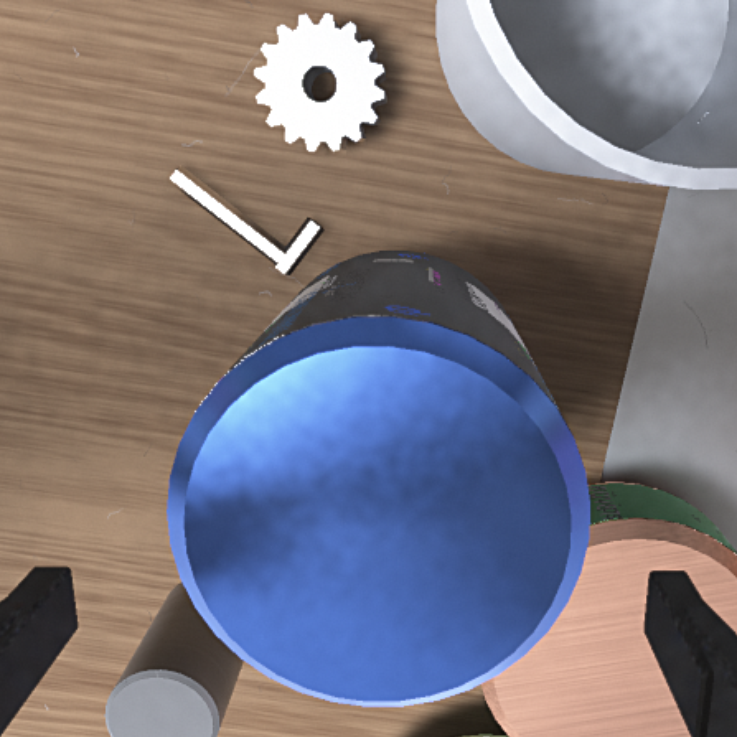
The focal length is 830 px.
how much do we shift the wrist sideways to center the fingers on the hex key 3.8 cm left
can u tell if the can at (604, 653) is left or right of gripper Right
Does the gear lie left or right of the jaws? Left
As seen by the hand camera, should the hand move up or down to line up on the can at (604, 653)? Down
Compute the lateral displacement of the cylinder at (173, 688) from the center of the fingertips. 5.4 cm left
